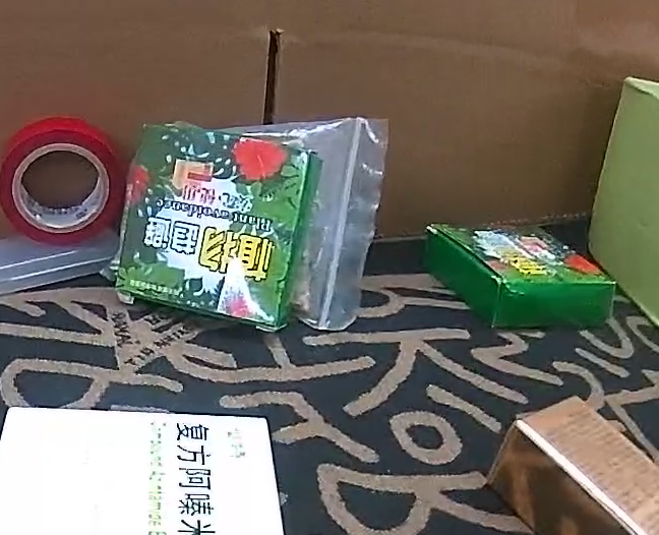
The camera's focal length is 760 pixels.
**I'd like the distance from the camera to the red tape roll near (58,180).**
27.3cm.

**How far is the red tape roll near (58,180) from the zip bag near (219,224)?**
7.2cm.

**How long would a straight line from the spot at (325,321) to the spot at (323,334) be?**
0.4cm.

